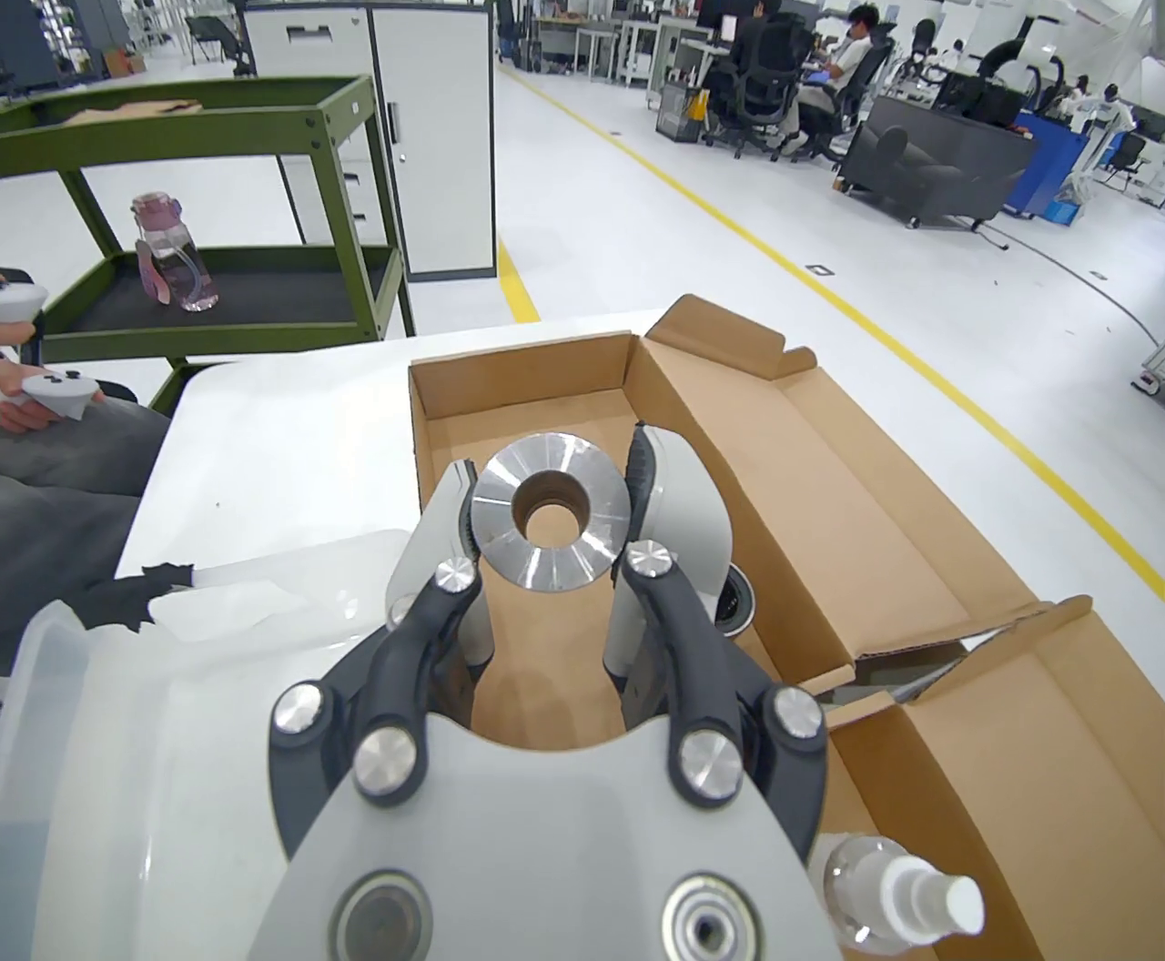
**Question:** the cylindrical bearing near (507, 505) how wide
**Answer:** Around 3.9cm across.

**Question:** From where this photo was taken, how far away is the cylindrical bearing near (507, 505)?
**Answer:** 10.7cm or so.

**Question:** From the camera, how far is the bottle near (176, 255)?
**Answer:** Somewhere near 80.8cm.

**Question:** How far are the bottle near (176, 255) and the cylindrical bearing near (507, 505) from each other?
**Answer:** Roughly 111.6cm.

